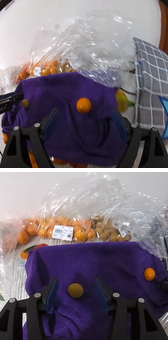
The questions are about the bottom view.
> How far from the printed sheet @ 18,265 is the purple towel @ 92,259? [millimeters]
That's roughly 191 millimeters.
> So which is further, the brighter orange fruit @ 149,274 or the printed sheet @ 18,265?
The farther one is the printed sheet.
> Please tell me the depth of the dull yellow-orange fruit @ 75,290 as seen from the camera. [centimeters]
Close to 14.8 centimeters.
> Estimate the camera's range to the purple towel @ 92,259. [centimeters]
It's 20.7 centimeters away.
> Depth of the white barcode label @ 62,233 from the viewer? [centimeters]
Somewhere near 23.4 centimeters.
